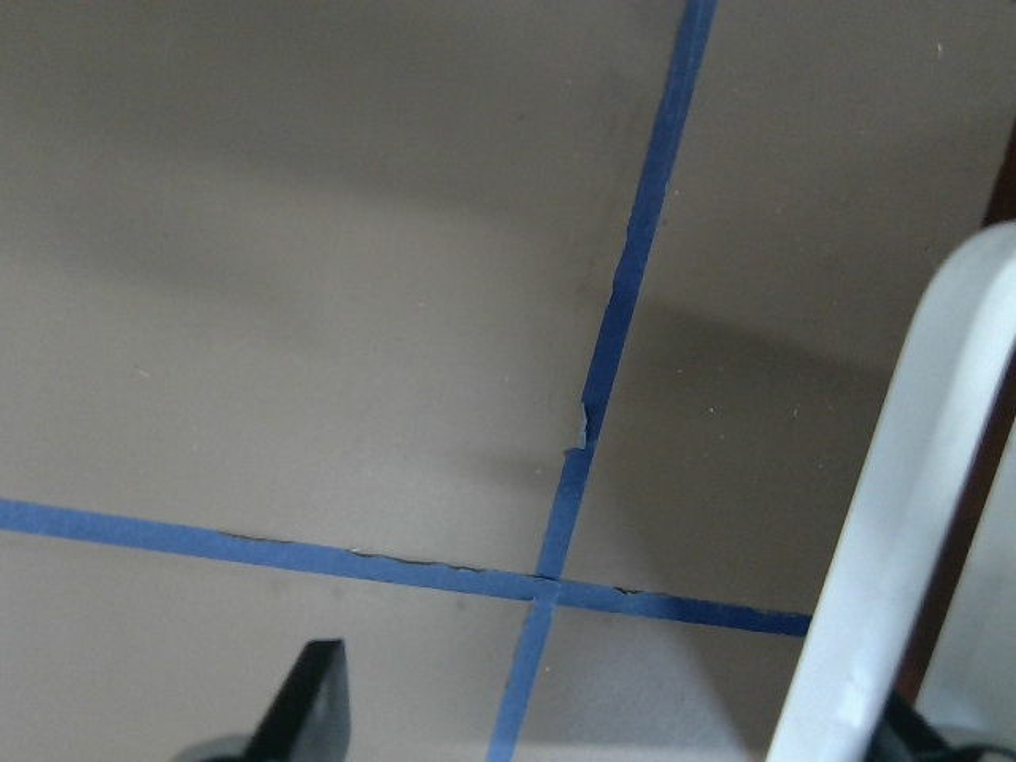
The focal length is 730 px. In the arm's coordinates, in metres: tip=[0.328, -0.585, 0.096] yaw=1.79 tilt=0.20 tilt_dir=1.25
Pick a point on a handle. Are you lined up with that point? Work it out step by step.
Handle: at (905, 524)
Spot straight below the gripper: (498, 495)
Gap right in the image: about 0.057 m
Gap up in the image: about 0.035 m, ignoring height (the point only appears below the landing spot because of the viewpoint)
Image right, in the arm's axes = (cos(yaw), sin(yaw)) = (cos(1.79), sin(1.79)) = (-0.217, 0.976)
Image up, in the arm's axes = (-sin(yaw), cos(yaw)) = (-0.976, -0.217)
Move = gap right * image right + gap up * image up = 0.057 * (-0.217, 0.976) + 0.035 * (-0.976, -0.217) = (-0.047, 0.048) m
Target = tip + move = (0.328, -0.585) + (-0.047, 0.048) = (0.281, -0.537) m
Length of the move = sqrt((-0.047)^2 + 0.048^2) = 0.067 m
Lined up (within 0.02 m)? 0.067 >= 0.02, so no
